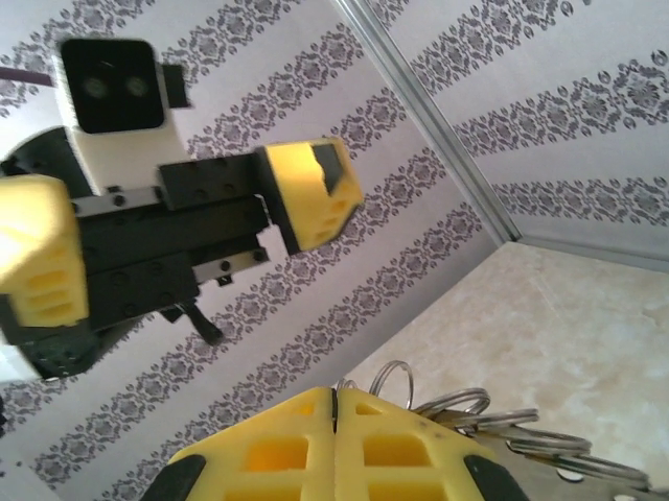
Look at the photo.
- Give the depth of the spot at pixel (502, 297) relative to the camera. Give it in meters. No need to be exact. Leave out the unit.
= 0.64
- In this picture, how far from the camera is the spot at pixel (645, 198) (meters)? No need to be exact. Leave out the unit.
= 0.48
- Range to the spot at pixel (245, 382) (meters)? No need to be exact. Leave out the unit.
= 0.80
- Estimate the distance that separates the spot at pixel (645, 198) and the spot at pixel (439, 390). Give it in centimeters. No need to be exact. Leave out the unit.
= 34
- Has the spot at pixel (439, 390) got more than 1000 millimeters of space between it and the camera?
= No.
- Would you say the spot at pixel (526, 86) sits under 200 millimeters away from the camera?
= No.
